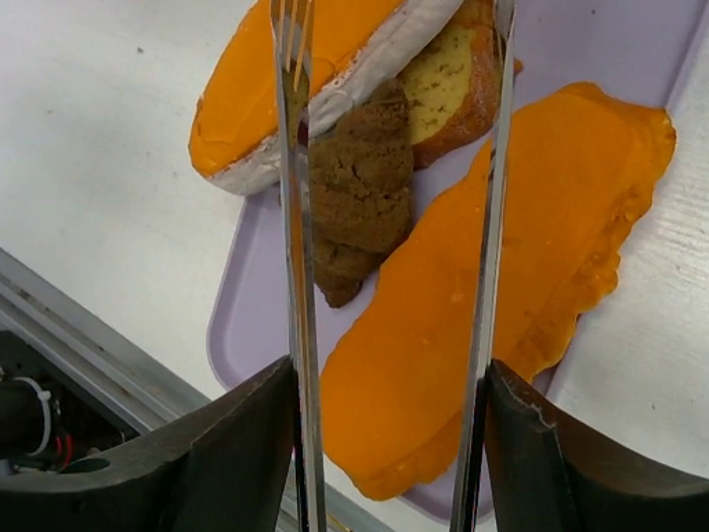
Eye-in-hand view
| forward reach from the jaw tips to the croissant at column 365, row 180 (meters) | 0.129 |
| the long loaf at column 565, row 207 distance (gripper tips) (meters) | 0.115 |
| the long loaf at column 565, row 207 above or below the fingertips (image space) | above |
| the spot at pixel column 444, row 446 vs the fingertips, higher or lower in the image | lower |
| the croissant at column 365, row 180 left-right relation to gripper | left |
